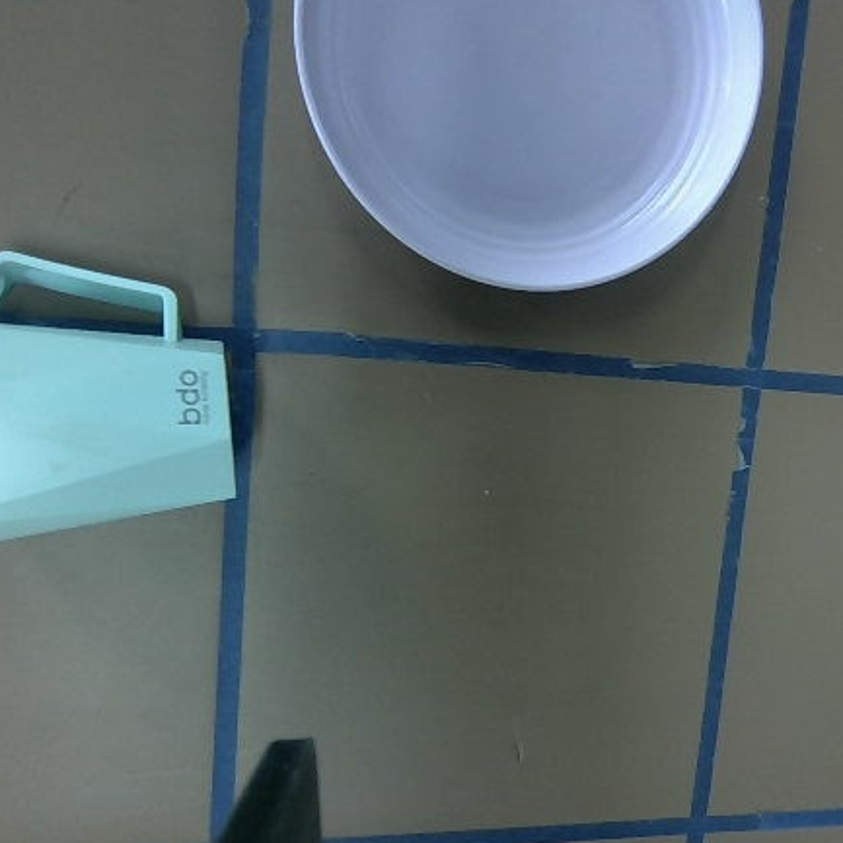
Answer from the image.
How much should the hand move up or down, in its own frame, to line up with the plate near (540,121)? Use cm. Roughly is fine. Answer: 17 cm up
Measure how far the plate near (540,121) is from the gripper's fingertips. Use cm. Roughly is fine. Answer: approx. 31 cm
